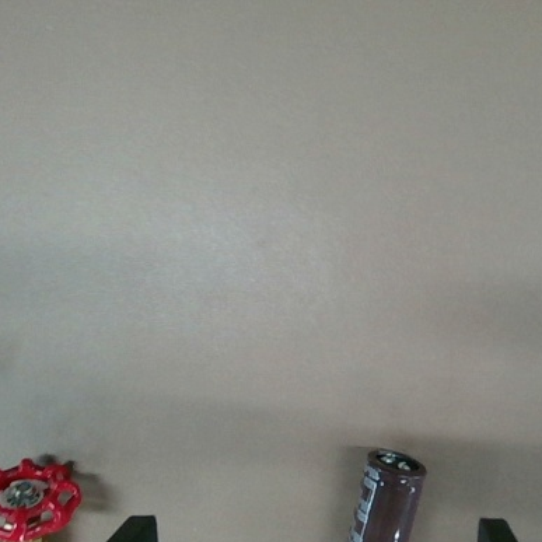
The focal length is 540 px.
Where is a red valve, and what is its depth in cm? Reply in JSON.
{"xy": [20, 506], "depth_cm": 26.2}
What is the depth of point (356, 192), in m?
0.26
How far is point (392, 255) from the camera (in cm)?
26.2
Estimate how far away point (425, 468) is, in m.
0.26
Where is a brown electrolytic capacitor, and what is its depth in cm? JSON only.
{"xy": [383, 523], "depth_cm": 24.9}
